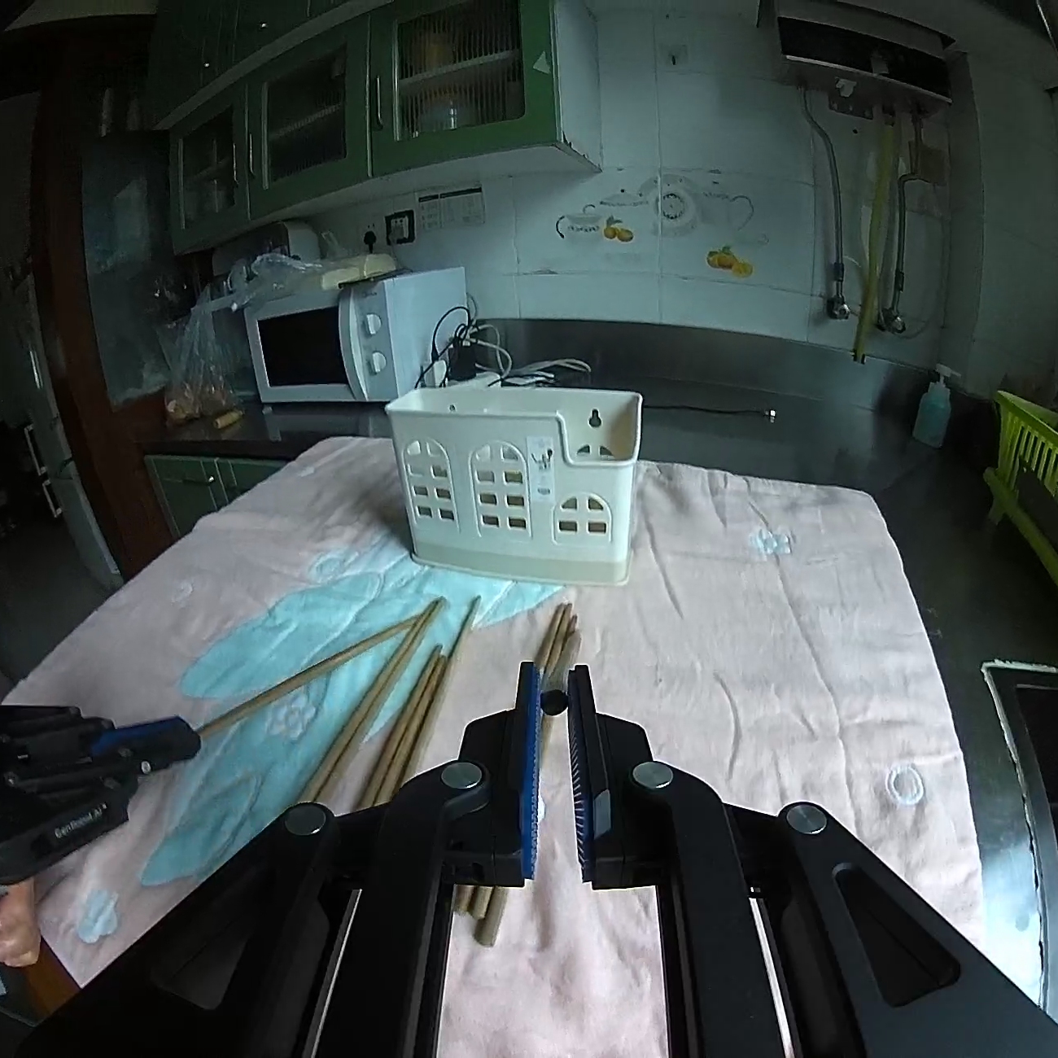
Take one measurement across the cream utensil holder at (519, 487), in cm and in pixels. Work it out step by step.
True size ~ 15.9 cm
Edge pixels: (498, 577), (517, 388)
Apparent size = sqrt((517 - 498)**2 + (577 - 388)**2) = 190 px
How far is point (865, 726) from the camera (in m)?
0.266
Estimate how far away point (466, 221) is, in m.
0.987
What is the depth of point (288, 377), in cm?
95.9
